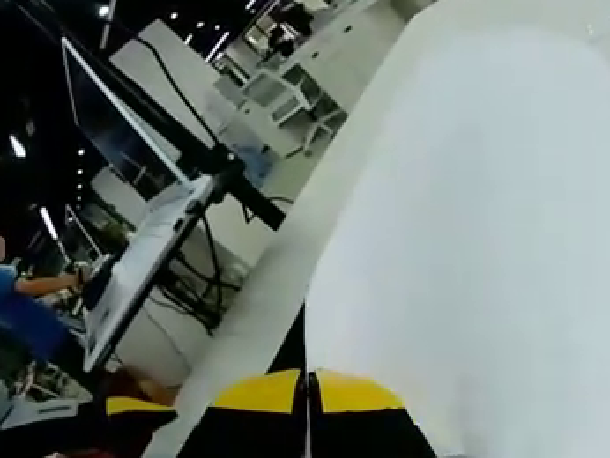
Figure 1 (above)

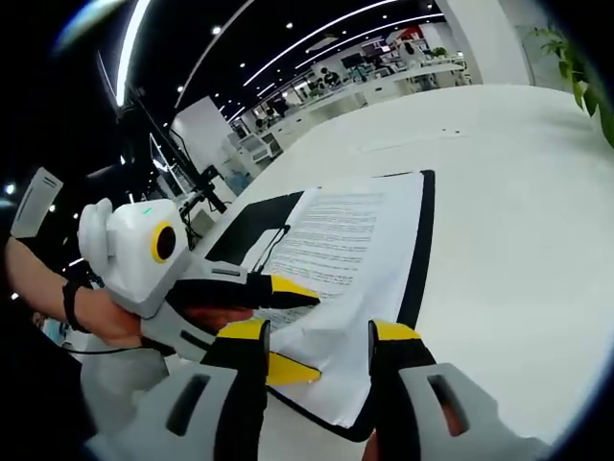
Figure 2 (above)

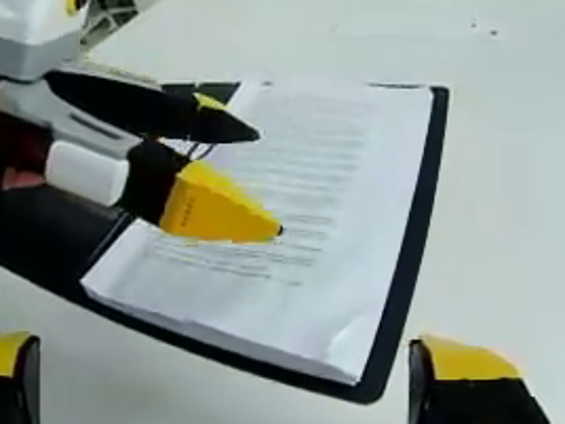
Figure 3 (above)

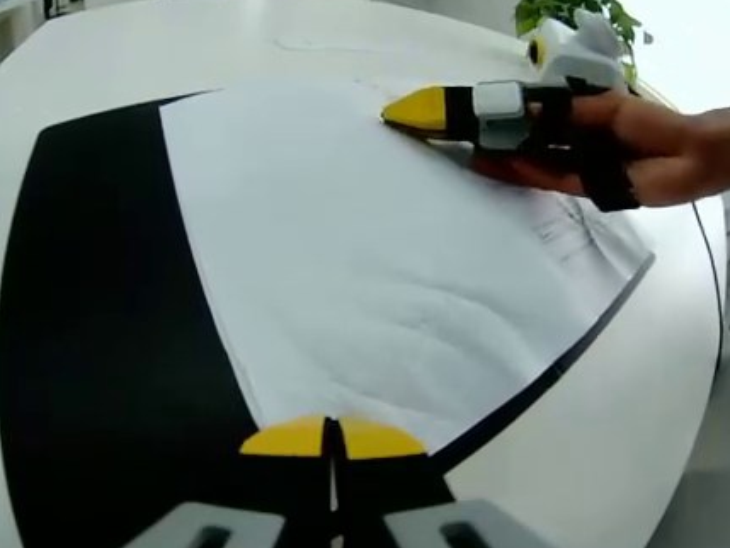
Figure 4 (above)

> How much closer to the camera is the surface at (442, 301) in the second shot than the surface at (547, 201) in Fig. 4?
122mm
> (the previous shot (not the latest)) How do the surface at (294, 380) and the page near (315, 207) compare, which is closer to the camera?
the surface at (294, 380)
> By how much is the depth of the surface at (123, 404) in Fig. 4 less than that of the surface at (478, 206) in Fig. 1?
140mm
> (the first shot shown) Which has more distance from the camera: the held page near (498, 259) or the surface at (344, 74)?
the surface at (344, 74)
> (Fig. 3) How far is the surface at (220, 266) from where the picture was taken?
310mm
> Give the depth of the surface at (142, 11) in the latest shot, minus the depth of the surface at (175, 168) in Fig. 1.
90mm
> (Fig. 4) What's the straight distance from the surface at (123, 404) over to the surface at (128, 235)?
89mm
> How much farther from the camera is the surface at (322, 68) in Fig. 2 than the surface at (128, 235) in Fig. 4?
3969mm
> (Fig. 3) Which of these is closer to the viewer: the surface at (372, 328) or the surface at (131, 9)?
the surface at (372, 328)
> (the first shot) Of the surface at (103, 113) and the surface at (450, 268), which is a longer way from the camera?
the surface at (103, 113)
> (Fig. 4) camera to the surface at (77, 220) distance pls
149mm
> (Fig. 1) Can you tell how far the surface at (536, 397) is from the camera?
129mm
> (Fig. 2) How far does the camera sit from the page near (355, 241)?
221mm
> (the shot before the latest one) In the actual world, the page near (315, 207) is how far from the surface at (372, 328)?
110mm
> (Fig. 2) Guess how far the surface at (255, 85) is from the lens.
4314mm
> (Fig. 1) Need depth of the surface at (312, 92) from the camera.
3041mm
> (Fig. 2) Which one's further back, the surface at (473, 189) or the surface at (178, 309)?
the surface at (473, 189)
